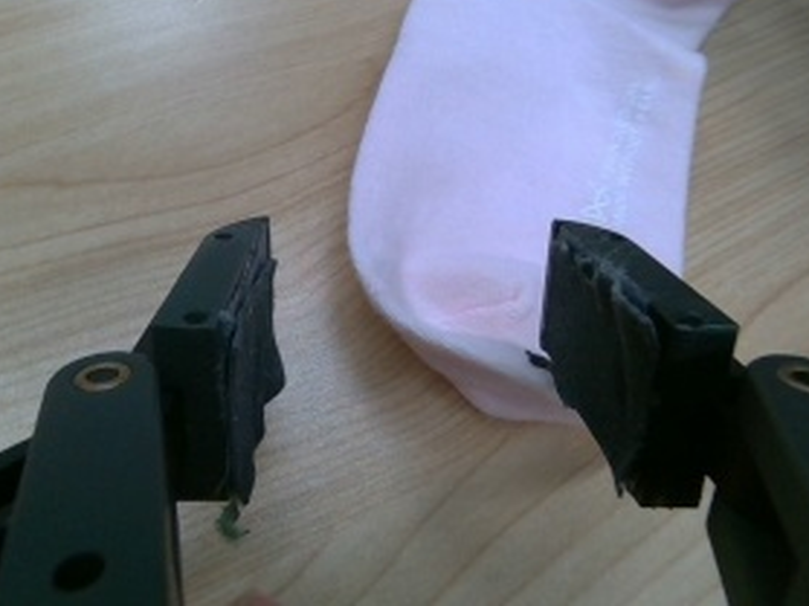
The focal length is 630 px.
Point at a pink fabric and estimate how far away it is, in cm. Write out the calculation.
Location: (529, 131)
Opposite edges: (373, 117), (687, 189)
Size in the image = √((687 - 373)² + (189 - 117)²) = 322 px
Physical size ≈ 8.4 cm
Depth = focal length × physical size / size in the image = 630 × 8.4 / 322 = 16.4 cm
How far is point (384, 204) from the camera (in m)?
0.139
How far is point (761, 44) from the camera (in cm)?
19.2
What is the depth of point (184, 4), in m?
0.163
